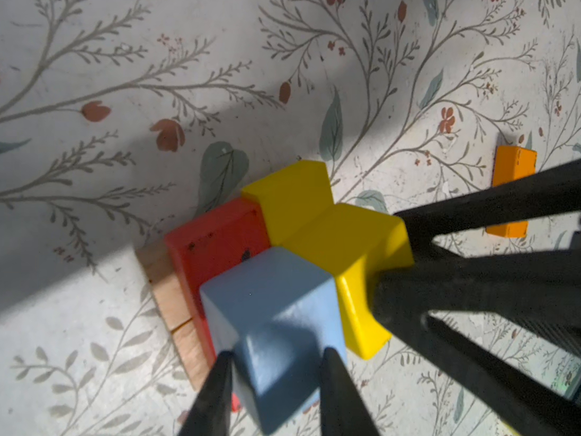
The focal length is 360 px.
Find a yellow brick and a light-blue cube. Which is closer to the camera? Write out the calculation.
Yellow brick: pixel (291, 195), depth: about 12.4 cm
Light-blue cube: pixel (270, 303), depth: about 9.2 cm
Comparison: 9.2 < 12.4
Answer: light-blue cube
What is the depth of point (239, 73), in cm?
14.1
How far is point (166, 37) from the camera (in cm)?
12.5
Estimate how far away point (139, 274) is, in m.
0.128
